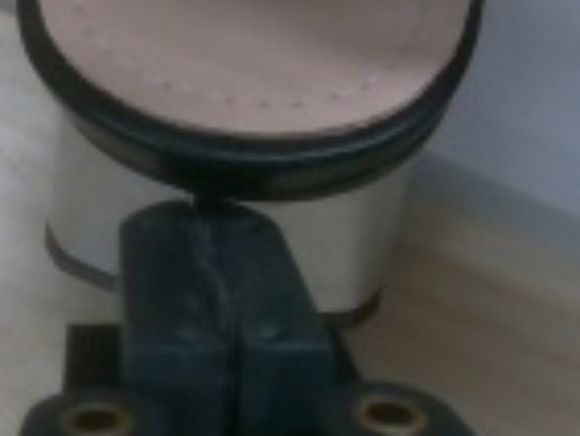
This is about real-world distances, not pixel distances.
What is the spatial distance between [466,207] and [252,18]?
7.6cm

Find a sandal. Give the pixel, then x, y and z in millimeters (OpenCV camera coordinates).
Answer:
(236, 30), at (-6, -19, 92)

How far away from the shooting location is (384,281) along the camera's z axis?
14.2cm

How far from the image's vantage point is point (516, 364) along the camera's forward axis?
0.493 feet

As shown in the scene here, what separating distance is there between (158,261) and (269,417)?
2.0cm

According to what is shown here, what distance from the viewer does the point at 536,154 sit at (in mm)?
154

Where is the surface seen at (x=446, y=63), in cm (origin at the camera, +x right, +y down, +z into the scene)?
(1.5, -1.5, 9.3)

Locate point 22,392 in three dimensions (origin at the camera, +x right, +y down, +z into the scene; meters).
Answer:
(-0.042, 0.028, 0.137)

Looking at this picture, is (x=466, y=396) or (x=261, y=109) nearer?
(x=261, y=109)

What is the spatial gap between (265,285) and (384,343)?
0.07 metres

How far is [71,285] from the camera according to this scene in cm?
14.6

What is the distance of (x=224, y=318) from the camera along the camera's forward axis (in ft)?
0.26

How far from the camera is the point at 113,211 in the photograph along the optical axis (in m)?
0.10

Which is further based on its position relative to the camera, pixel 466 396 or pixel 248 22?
pixel 466 396

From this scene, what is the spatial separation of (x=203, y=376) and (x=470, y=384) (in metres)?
0.08

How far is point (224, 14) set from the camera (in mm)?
92

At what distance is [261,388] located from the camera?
0.249ft
